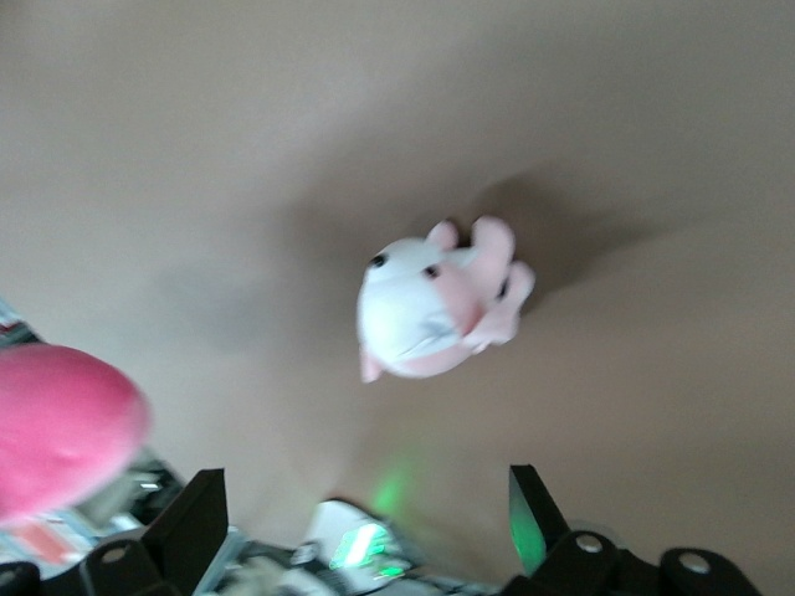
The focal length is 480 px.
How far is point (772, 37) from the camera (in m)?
0.302
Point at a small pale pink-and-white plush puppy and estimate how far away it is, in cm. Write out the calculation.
Location: (440, 301)
Opposite edges: (411, 239), (462, 360)
Apparent span = sqrt((462 - 411)^2 + (360 - 239)^2) = 131 px
Actual span ≈ 10.5 cm
Distance from the camera = focal length * actual span / apparent span = 480 * 10.5 / 131 = 38.5 cm
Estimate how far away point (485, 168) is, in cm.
43.5
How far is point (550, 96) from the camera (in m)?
0.376
